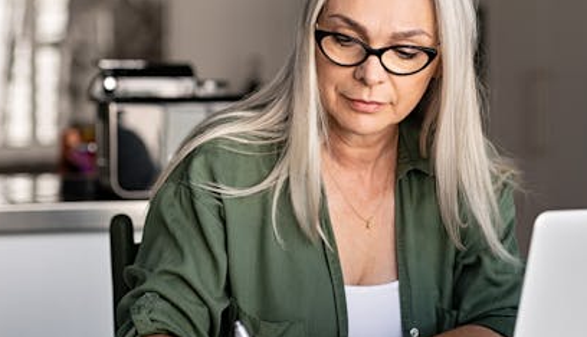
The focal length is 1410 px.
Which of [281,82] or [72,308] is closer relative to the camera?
[281,82]

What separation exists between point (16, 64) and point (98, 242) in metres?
6.66

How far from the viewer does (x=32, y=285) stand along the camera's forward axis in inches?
118

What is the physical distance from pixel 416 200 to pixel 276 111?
24 cm

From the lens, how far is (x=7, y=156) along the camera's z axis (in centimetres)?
946

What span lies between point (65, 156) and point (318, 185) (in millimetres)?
2734

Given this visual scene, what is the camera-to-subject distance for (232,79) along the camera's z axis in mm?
9893

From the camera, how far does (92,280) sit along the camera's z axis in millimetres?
3034

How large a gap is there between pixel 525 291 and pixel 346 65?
684mm

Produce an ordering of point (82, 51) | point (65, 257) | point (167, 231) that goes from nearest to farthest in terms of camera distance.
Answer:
point (167, 231) < point (65, 257) < point (82, 51)

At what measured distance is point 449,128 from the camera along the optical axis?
1.91 meters

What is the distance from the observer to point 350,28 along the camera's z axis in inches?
70.8

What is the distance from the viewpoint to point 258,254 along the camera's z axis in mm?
1840

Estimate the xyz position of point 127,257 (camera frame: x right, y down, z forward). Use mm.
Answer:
(-226, 120, 1920)

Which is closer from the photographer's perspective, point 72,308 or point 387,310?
point 387,310

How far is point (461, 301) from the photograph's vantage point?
196 centimetres

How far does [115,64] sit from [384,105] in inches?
72.8

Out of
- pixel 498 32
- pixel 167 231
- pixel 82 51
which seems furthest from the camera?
pixel 82 51

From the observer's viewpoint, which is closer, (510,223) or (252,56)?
(510,223)

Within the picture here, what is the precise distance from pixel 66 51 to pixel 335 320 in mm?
7849

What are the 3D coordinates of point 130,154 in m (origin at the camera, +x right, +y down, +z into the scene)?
(-0.37, -0.03, 3.24)

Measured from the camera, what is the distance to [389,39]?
1.80 metres

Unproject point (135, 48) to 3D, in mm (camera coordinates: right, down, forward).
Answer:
(-1076, -821, 9632)
